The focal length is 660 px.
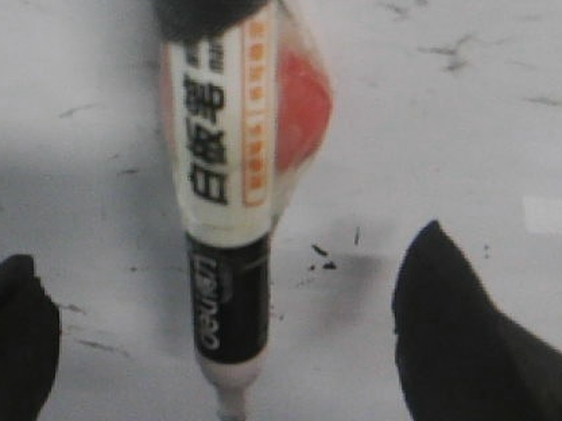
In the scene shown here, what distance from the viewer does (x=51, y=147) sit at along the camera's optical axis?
131 millimetres

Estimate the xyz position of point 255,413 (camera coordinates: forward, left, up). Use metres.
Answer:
(0.179, 0.007, -0.053)

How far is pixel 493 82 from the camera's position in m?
0.119

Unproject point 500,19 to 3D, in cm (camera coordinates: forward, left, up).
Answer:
(11.2, -3.6, 3.2)

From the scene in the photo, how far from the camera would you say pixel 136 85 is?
0.121 metres

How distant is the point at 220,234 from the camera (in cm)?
10.7

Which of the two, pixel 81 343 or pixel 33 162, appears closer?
pixel 33 162

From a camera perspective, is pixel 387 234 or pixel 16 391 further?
pixel 387 234

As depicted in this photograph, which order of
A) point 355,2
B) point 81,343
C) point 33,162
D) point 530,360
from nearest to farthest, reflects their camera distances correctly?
point 530,360 → point 355,2 → point 33,162 → point 81,343

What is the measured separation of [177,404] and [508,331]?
0.366ft

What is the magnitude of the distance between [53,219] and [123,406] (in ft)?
0.212

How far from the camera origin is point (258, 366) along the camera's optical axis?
128mm

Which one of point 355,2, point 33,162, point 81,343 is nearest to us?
point 355,2

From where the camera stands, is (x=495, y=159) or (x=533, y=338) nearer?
(x=533, y=338)

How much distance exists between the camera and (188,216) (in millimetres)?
108

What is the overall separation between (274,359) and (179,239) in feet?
0.139

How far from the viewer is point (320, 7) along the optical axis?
111 mm

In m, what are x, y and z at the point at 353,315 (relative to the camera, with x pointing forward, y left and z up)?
(0.155, -0.016, -0.024)

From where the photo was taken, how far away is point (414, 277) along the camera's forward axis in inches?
4.50

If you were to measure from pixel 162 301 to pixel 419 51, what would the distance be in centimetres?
8.2

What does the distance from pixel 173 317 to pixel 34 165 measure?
0.050 meters

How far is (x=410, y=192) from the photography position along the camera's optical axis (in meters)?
0.134
